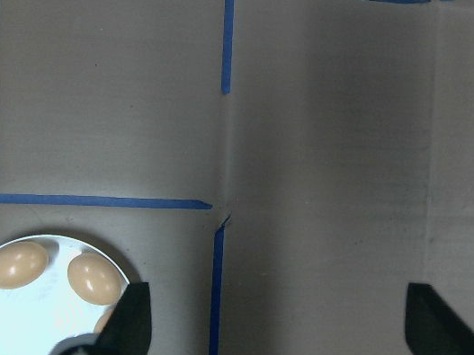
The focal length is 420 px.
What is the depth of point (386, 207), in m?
0.461
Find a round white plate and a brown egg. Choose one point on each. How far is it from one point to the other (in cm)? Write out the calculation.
Round white plate: at (13, 325), depth ≈ 42.0 cm
Brown egg: at (19, 262), depth ≈ 39.1 cm
Difference across the image ≈ 7.4 cm
Depth difference = 42.0 - 39.1 = 2.9 cm
Distance = √(difference across the image² + depth difference²) = √(7.4² + 2.9²) = 7.9 cm
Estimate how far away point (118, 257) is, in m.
0.433
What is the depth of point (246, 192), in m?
0.446
